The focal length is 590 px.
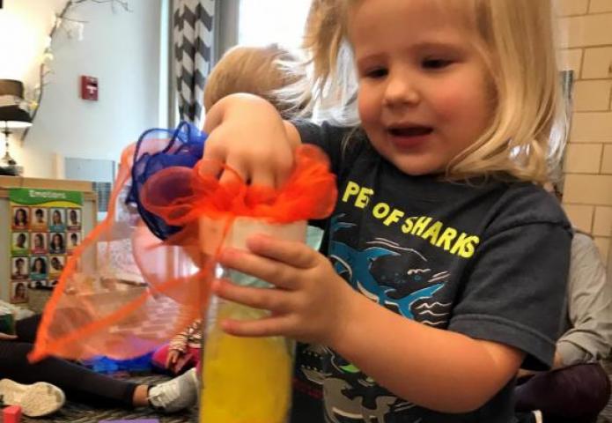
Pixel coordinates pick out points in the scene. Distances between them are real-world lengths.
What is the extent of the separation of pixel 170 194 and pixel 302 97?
34cm

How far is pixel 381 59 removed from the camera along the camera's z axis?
0.49m

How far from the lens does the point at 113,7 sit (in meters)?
3.04

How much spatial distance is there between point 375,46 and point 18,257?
1800 millimetres

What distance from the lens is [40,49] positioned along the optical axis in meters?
2.79

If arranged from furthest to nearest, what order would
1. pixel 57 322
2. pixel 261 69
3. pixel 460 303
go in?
pixel 261 69 → pixel 460 303 → pixel 57 322

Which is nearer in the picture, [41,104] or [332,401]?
[332,401]

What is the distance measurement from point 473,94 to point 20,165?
274 cm

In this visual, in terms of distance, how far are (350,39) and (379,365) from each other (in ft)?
1.02

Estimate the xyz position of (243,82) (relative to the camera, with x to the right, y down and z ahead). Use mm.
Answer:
(-124, -255, 1159)

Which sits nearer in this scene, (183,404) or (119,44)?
(183,404)

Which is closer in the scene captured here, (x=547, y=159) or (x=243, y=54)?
(x=547, y=159)

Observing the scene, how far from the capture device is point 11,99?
2.45 meters

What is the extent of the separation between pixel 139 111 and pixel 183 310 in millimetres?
3065

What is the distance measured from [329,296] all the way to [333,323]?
0.02 metres

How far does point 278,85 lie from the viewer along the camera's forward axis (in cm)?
110

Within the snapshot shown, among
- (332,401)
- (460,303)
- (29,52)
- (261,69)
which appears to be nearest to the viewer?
(460,303)

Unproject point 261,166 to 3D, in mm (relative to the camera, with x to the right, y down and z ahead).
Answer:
(-26, -26, 343)

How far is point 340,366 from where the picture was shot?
520mm

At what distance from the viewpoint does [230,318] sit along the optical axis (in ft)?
1.02

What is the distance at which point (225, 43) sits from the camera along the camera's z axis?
3270 millimetres

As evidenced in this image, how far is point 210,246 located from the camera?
0.31 metres

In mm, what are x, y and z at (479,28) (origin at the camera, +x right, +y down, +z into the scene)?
(141, -149, 477)
